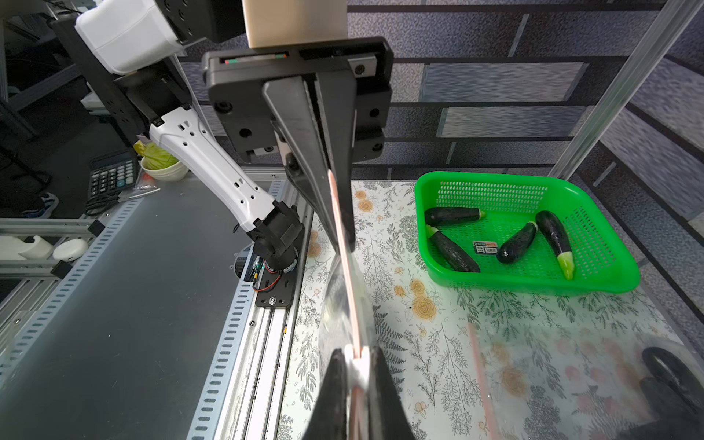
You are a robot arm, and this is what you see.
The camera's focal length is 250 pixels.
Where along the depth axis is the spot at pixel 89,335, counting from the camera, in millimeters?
450 mm
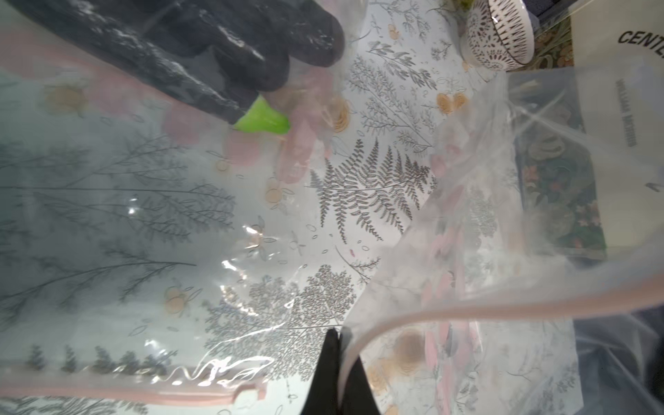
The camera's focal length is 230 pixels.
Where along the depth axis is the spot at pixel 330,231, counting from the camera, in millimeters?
211 mm
